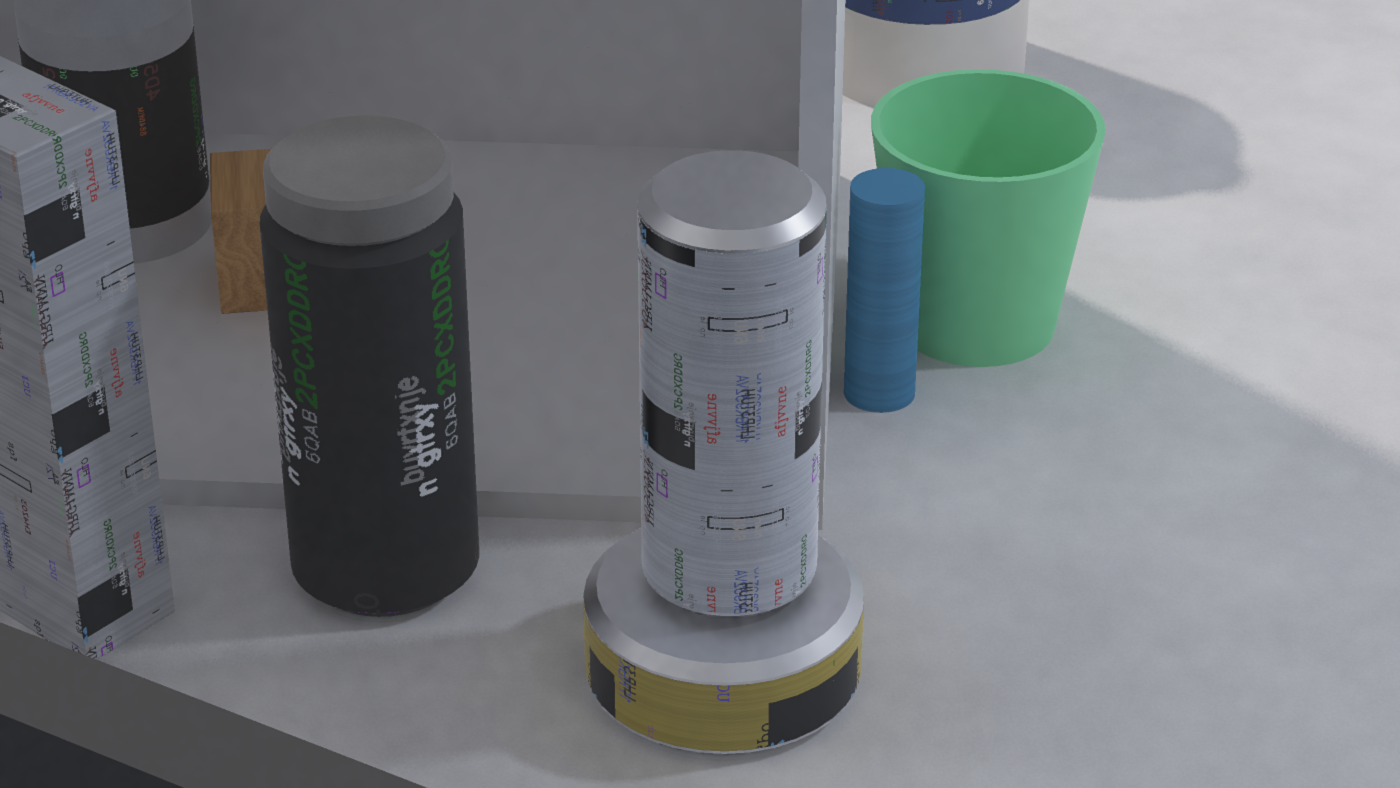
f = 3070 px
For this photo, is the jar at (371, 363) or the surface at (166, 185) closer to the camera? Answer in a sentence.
Of the jar at (371, 363) and the surface at (166, 185), the shallower in depth is the jar at (371, 363).
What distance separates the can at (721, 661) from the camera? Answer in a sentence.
The camera sees the can at (721, 661) at a depth of 89.6 centimetres.
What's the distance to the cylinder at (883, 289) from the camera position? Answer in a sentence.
The camera is separated from the cylinder at (883, 289) by 104.0 centimetres.
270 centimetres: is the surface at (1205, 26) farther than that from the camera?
No
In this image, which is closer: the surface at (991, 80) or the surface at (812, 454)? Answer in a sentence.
Of the two, the surface at (991, 80) and the surface at (812, 454), the one nearest the camera is the surface at (812, 454).
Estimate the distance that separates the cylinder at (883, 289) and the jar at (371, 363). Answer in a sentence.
A straight line from the cylinder at (883, 289) to the jar at (371, 363) would be 20.7 centimetres long.
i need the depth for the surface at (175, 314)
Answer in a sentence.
From the viewpoint of this photo, the surface at (175, 314) is 110.1 centimetres away.
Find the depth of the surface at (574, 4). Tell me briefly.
The surface at (574, 4) is at a depth of 117.2 centimetres.
